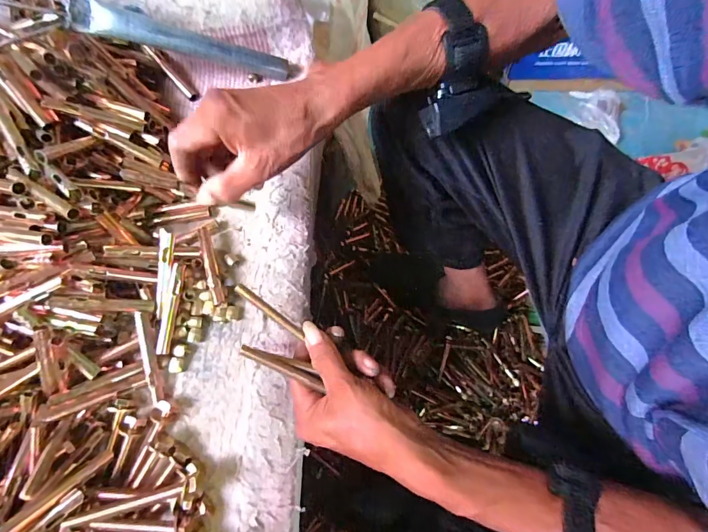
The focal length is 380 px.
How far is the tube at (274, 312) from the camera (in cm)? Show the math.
Endpoints: (235, 285), (304, 337)
True size ≈ 7.4 cm
Size in pixels = sqrt((304 - 235)^2 + (337 - 285)^2) = 86 px
Distance from the camera = focal length * true size / size in pixels = 380 * 7.4 / 86 = 32.7 cm
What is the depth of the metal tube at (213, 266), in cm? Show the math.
Endpoints: (201, 228), (220, 305)
True size ≈ 7.8 cm
Size in pixels = sqrt((220 - 201)^2 + (305 - 228)^2) = 79 px
Distance from the camera = focal length * true size / size in pixels = 380 * 7.8 / 79 = 37.5 cm
